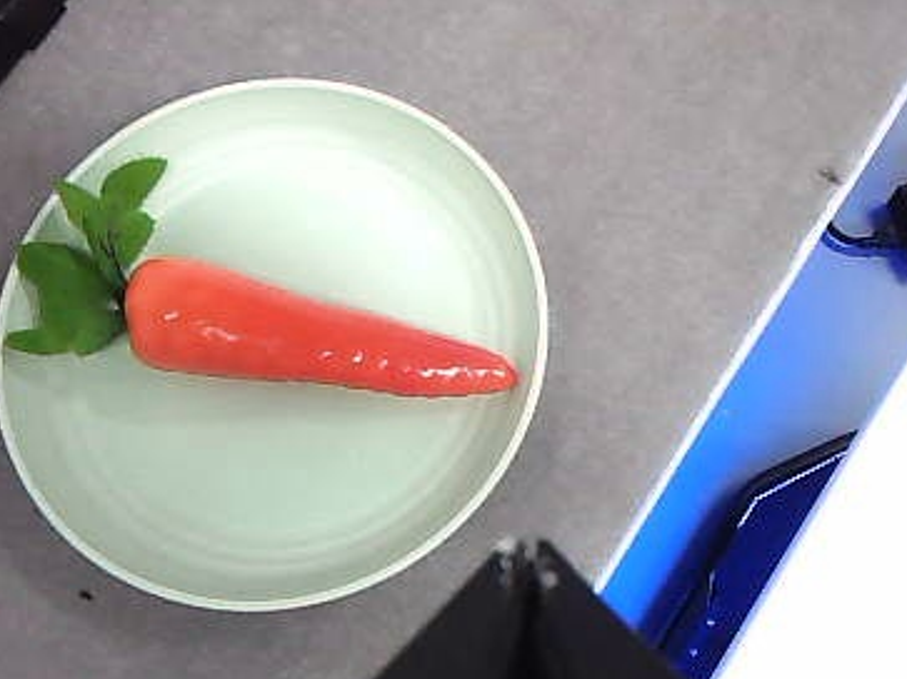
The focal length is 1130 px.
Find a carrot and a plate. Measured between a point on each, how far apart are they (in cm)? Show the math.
Carrot: at (311, 325), depth ~ 40.0 cm
Plate: at (311, 475), depth ~ 41.1 cm
Difference across the image ~ 5.4 cm
Depth difference = 41.1 - 40.0 = 1.1 cm
Straight-line distance = sqrt(difference across the image**2 + depth difference**2) = sqrt(5.4**2 + 1.1**2) = 5.5 cm
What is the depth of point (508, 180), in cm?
44.2
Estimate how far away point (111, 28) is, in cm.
47.2
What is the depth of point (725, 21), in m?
0.454
